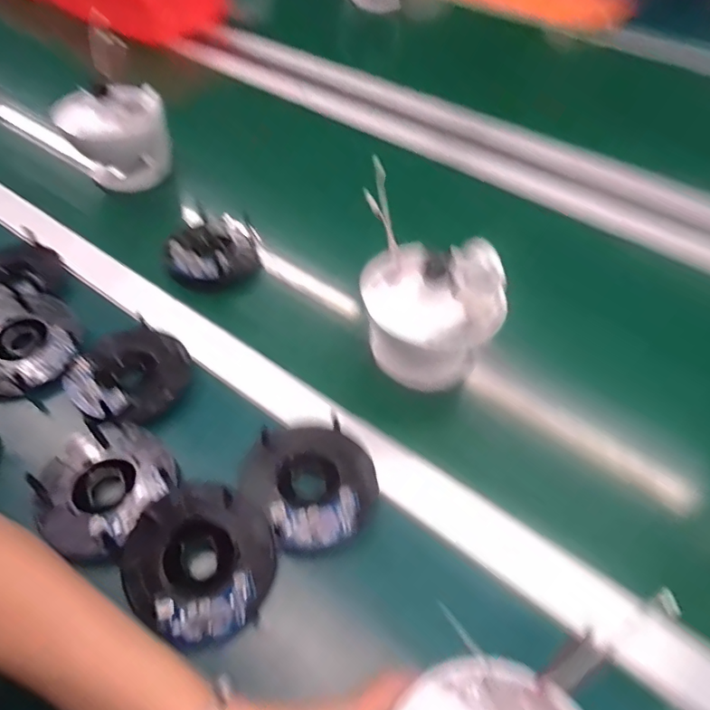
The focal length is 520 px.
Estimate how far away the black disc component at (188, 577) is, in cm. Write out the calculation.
Endpoints: (196, 482), (196, 650)
Real size ≈ 11.7 cm
Size in the image = 650 - 482 = 168 px
Depth = focal length * real size / size in the image = 520 * 11.7 / 168 = 36.2 cm
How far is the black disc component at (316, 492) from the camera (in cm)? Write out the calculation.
Endpoints: (265, 427), (348, 542)
Real size ≈ 11.0 cm
Size in the image = sqrt((348 - 265)^2 + (542 - 427)^2) = 142 px
Depth = focal length * real size / size in the image = 520 * 11.0 / 142 = 40.3 cm
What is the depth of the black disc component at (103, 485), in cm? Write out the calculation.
Endpoints: (45, 540), (152, 433)
Real size ≈ 11.5 cm
Size in the image = sqrt((152 - 45)^2 + (540 - 433)^2) = 151 px
Depth = focal length * real size / size in the image = 520 * 11.5 / 151 = 39.6 cm
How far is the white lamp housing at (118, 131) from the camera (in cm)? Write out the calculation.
Endpoints: (52, 124), (167, 125)
Real size ≈ 14.3 cm
Size in the image = sqrt((167 - 52)^2 + (125 - 124)^2) = 115 px
Depth = focal length * real size / size in the image = 520 * 14.3 / 115 = 64.7 cm
